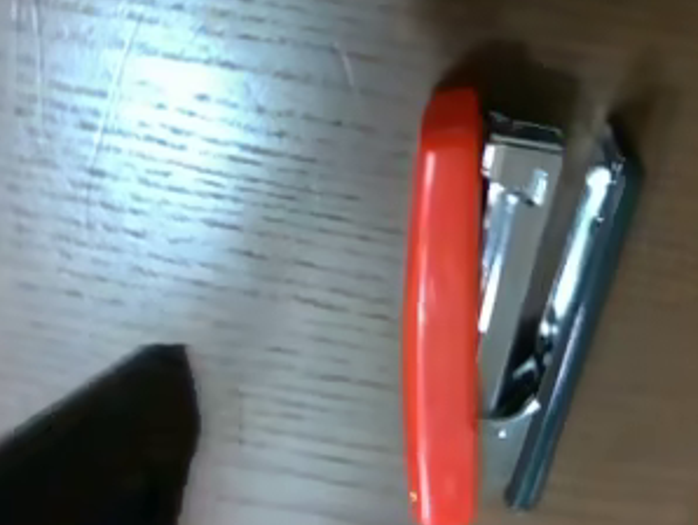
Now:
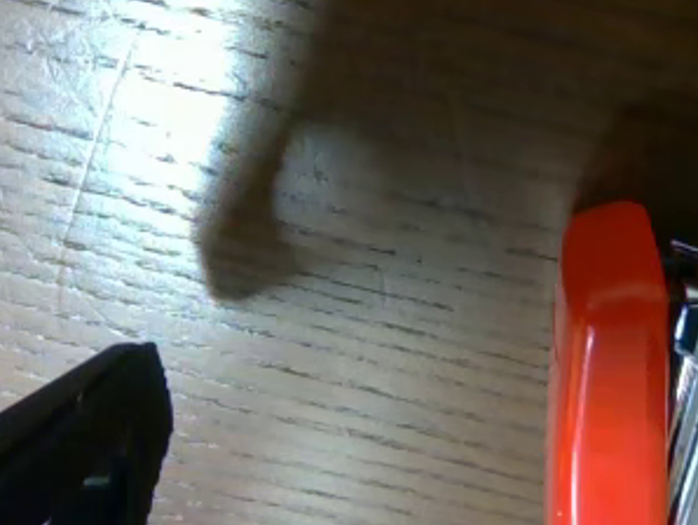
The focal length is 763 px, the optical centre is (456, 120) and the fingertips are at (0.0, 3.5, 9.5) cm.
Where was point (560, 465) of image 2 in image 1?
[412, 256]
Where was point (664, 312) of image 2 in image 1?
[475, 145]
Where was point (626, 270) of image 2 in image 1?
[453, 120]
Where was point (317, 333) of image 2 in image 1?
[268, 224]
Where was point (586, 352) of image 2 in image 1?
[428, 175]
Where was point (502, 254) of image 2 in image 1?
[385, 157]
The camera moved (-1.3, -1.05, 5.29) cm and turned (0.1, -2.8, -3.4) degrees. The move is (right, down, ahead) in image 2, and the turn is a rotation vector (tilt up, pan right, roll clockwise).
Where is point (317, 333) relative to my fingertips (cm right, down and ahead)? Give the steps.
In image 1: (268, 224)
Lens distortion: small
Without the rotation = (268, 224) rotated by (-0.1, 2.8, 3.4) degrees = (301, 214)
Shift in y = 214 − 333 = -119 px
Pixels from centre = 214 − 120 = 94 px
Depth = (focal length × move down − pixels from centre × move ahead) / shift = (763 × (-1.05) − 94 × 5.29) / (-119) = (-801.15 − 497.26) / (-119) = -1298.41 / (-119) = 10.9 cm
Right of the camera = (x − centre x) × depth / focal length = (317 − 456) × 10.9 / 763 = -2.0 cm
Down from the camera = (y − centre y) × depth / focal length = (333 − 120) × 10.9 / 763 = 3.0 cm
From the fingertips = (right, down, depth) − fingertips = (-2.0, 3.0, 10.9) − (0.0, 3.5, 9.5) = (-2.0, -0.5, 1.4) cm
Is that point where the fingertips would close? maybe
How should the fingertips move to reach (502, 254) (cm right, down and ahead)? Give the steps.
In image 1: (385, 157)
Lens distortion: small
Without the rotation = (385, 157) rotated by (-0.1, 2.8, 3.4) degrees = (420, 155)
Shift in y = 155 − 254 = -99 px
Pixels from centre = 155 − 120 = 35 px
Depth = (focal length × move down − pixels from centre × move ahead) / shift = (763 × (-1.05) − 35 × 5.29) / (-99) = (-801.15 − 185.15) / (-99) = -986.3 / (-99) = 10.0 cm
Right of the camera = (x − centre x) × depth / focal length = (502 − 456) × 10.0 / 763 = 0.6 cm
Down from the camera = (y − centre y) × depth / focal length = (254 − 120) × 10.0 / 763 = 1.8 cm
From the fingertips = (right, down, depth) − fingertips = (0.6, 1.8, 10.0) − (0.0, 3.5, 9.5) = (0.6, -1.7, 0.5) cm
Is that point where the fingertips would close? maybe
